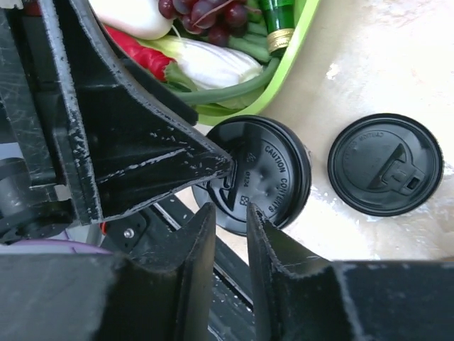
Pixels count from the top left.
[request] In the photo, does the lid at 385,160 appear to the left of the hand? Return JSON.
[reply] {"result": false}
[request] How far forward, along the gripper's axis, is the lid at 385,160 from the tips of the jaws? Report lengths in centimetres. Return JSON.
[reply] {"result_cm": 9.2}
